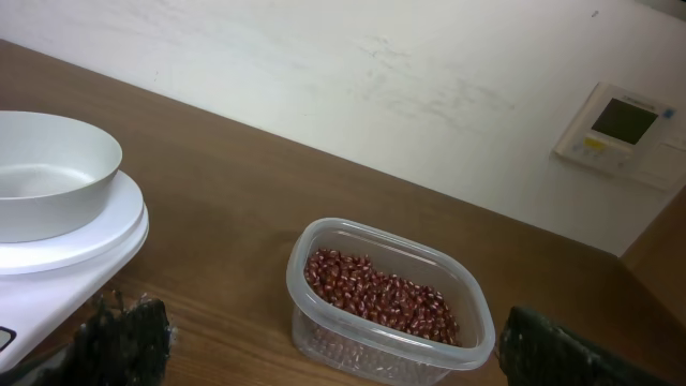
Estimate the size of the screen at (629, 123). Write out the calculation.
Actual size: about 8.0 cm
Endpoints: (601, 112), (646, 130)
Size in the image = sqrt((646 - 601)^2 + (130 - 112)^2) = 48 px
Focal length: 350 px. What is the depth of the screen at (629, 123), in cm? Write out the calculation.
Depth = focal length * actual size / size in the image = 350 * 8.0 / 48 = 58.3 cm
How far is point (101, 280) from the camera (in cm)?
25.3
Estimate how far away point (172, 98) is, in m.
0.610
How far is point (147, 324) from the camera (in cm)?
8.3
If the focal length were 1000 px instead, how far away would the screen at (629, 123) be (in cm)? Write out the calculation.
Depth = focal length * actual size / size in the image = 1000 * 8.0 / 48 = 166.7 cm
